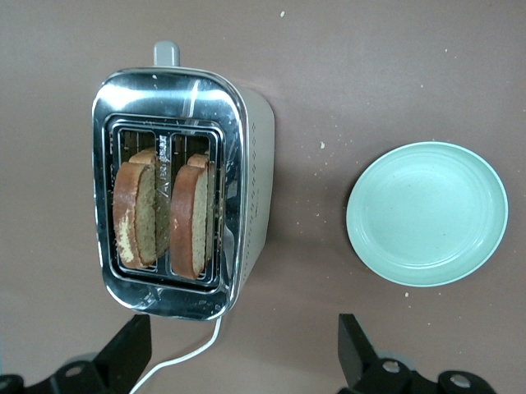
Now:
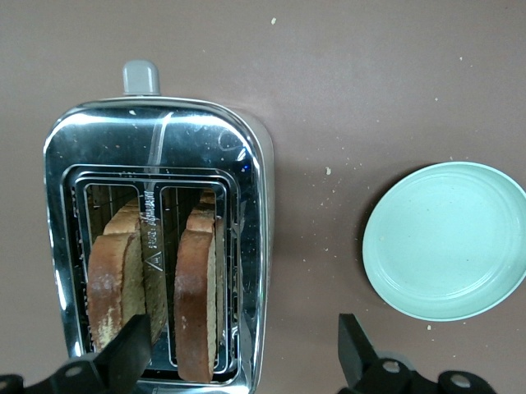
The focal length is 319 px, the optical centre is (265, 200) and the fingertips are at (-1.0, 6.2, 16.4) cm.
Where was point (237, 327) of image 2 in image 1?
[221, 248]
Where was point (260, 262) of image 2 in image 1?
[240, 196]
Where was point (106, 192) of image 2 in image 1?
[135, 140]
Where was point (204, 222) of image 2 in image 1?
[199, 160]
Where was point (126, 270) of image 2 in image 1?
[141, 187]
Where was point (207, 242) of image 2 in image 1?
[198, 171]
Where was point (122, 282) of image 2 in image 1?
[136, 193]
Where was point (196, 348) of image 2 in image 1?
[184, 244]
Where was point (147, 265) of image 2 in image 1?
[158, 192]
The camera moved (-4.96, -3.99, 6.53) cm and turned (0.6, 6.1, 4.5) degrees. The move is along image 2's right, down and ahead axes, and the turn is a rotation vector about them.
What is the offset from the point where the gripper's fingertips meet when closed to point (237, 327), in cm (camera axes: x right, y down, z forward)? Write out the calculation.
Same point in image 1: (221, 248)
Lens distortion: small
With the camera's turn undone = (221, 248) rotated by (-0.6, -6.1, -4.5) degrees = (190, 257)
Shift in y = 257 − 327 = -70 px
Pixels from centre = 257 − 200 = 57 px
Depth = (focal length × move down − pixels from centre × move ahead) ÷ shift = (319 × (-3.99) − 57 × 6.53) ÷ (-70) = (-1272.81 − 372.21) ÷ (-70) = -1645.02 ÷ (-70) = 23.5 cm
Right of the camera = (x − centre x) × depth ÷ focal length = (237 − 265) × 23.5 ÷ 319 = -2.1 cm
Down from the camera = (y − centre y) × depth ÷ focal length = (327 − 200) × 23.5 ÷ 319 = 9.4 cm
From the fingertips = (right, down, depth) − fingertips = (-2.1, 9.4, 23.5) − (-1.0, 6.2, 16.4) = (-1.1, 3.2, 7.1) cm
Between the fingers? no
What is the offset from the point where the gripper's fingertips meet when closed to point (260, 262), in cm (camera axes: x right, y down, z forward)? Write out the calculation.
Same point in image 1: (240, 196)
Lens distortion: small
With the camera's turn undone = (240, 196) rotated by (-0.6, -6.1, -4.5) degrees = (205, 203)
Shift in y = 203 − 262 = -59 px
Pixels from centre = 203 − 200 = 3 px
Depth = (focal length × move down − pixels from centre × move ahead) ÷ shift = (319 × (-3.99) − 3 × 6.53) ÷ (-59) = (-1272.81 − 19.59) ÷ (-59) = -1292.4 ÷ (-59) = 21.9 cm
Right of the camera = (x − centre x) × depth ÷ focal length = (260 − 265) × 21.9 ÷ 319 = -0.3 cm
Down from the camera = (y − centre y) × depth ÷ focal length = (262 − 200) × 21.9 ÷ 319 = 4.3 cm
From the fingertips = (right, down, depth) − fingertips = (-0.3, 4.3, 21.9) − (-1.0, 6.2, 16.4) = (0.7, -1.9, 5.5) cm
Between the fingers? no
